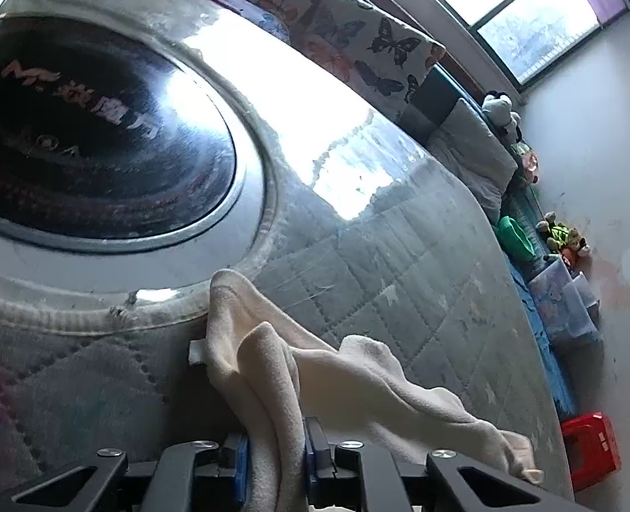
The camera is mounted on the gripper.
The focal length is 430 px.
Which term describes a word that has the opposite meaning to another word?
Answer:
An antonym
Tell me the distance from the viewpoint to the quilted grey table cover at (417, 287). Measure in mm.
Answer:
352 millimeters.
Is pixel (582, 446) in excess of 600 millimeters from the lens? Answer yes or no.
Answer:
Yes.
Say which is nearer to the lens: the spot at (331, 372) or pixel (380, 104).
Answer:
The spot at (331, 372).
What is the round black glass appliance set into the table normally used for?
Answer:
Cooking or heating food
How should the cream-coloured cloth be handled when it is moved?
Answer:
Grip it gently and lift it without snagging
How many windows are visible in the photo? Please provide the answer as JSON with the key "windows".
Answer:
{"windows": 1}
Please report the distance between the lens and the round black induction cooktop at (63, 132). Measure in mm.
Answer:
187 millimeters.
